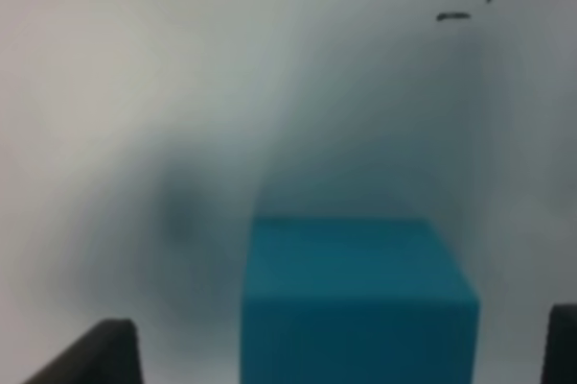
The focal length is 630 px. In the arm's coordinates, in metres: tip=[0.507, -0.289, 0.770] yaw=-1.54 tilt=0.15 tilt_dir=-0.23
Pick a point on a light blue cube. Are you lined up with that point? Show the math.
Light blue cube: at (355, 317)
Spot straight below the gripper: (335, 346)
Error right in the picture ≈ 0.002 m
Error up in the picture ≈ 0.011 m
Picture right, in the arm's axes = (cos(yaw), sin(yaw)) = (cos(-1.54), sin(-1.54)) = (0.031, -1.000)
Picture up, in the arm's axes = (-sin(yaw), cos(yaw)) = (1.000, 0.031)
Move = error right * picture right + error up * picture up = 0.002 * (0.031, -1.000) + 0.011 * (1.000, 0.031) = (0.011, -0.002) m
Goal = tip + move = (0.507, -0.289) + (0.011, -0.002) = (0.518, -0.291) m
Distance to move = sqrt(0.011^2 + (-0.002)^2) = 0.011 m
Lined up (within 0.02 m)? 0.011 < 0.02, so yes
